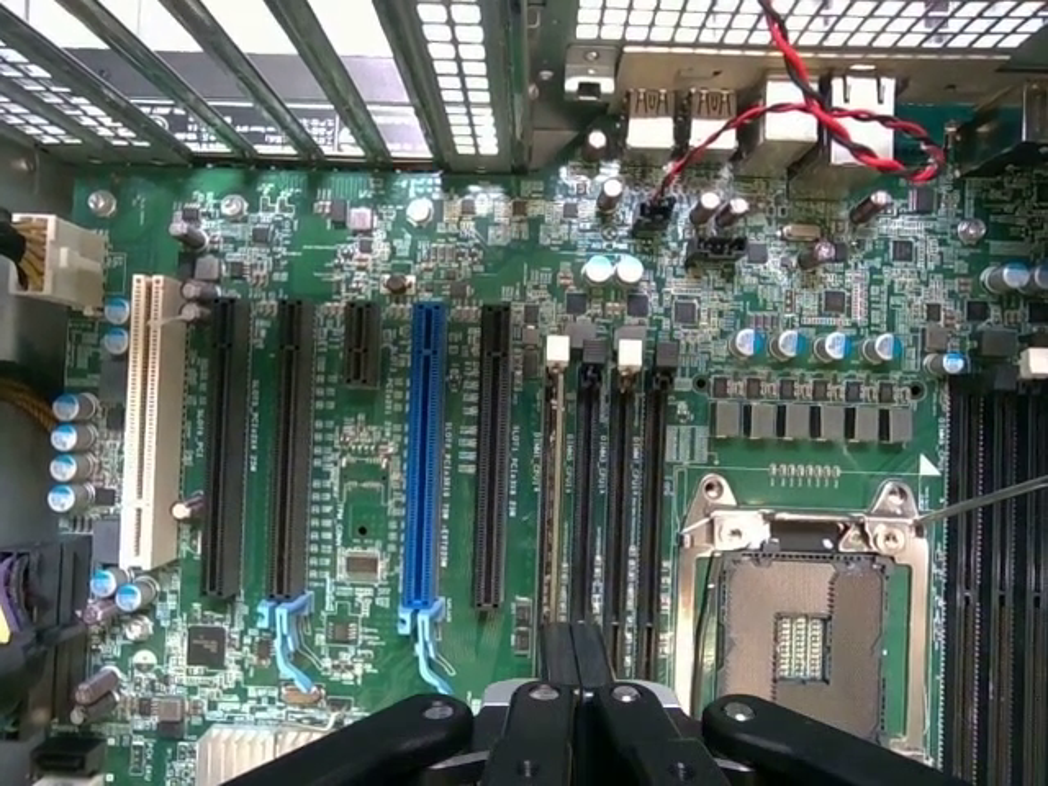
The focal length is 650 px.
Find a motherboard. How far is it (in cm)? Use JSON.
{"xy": [405, 421], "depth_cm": 20.0}
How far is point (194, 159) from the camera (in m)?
0.200
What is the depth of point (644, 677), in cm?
19.5
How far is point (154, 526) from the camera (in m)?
0.187
